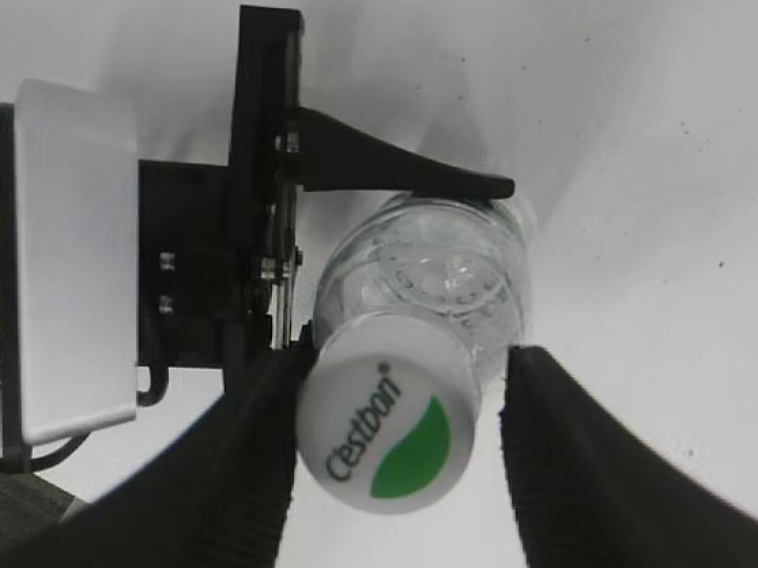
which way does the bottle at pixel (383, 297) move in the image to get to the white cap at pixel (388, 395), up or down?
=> down
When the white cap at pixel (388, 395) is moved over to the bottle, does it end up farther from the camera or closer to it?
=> farther
